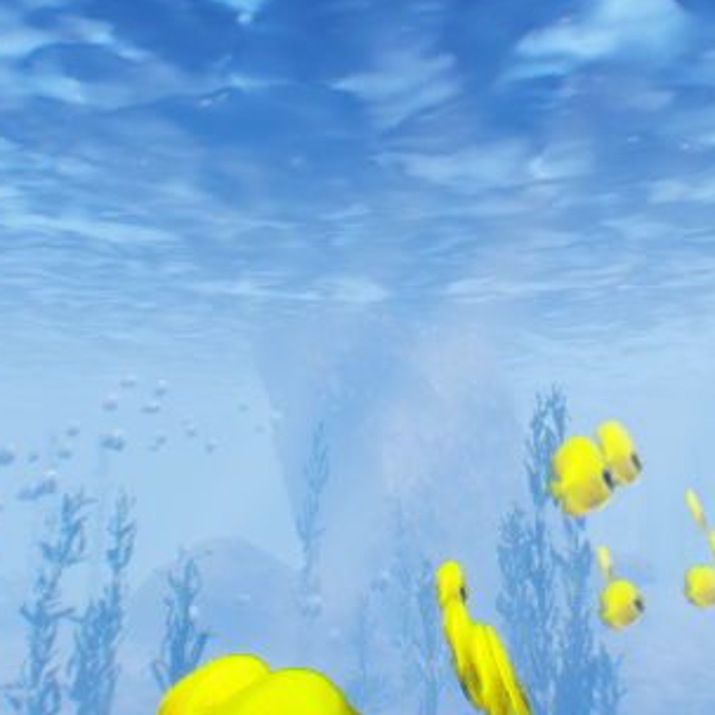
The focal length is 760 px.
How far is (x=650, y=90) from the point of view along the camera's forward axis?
13.2m

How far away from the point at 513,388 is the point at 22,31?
47.8 metres

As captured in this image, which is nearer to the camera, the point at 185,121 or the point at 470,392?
the point at 185,121

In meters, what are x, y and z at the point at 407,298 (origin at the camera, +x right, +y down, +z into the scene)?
(2.05, -2.42, 29.46)

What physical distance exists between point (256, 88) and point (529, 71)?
503cm

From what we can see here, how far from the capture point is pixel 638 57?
1212cm

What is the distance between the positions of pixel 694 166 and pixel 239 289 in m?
17.2

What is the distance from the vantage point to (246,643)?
29001 mm

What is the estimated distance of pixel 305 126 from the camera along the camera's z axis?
50.2 feet

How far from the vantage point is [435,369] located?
106 ft

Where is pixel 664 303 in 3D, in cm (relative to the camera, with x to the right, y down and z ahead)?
(1259, -227, 2944)

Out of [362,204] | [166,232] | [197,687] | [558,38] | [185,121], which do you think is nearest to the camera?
[197,687]

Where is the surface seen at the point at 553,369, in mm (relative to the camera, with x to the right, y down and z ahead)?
(12593, 619, 47112)

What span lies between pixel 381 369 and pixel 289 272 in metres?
7.87

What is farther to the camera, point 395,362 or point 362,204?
point 395,362

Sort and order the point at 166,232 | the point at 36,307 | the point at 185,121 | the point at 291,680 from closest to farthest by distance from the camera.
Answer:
the point at 291,680 < the point at 185,121 < the point at 166,232 < the point at 36,307

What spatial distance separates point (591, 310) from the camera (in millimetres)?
30884

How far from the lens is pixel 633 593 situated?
5943mm

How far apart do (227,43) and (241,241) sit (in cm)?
1070

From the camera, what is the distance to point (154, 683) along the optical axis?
24.7m

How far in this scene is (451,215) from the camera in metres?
20.2

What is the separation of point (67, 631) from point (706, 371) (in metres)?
38.7
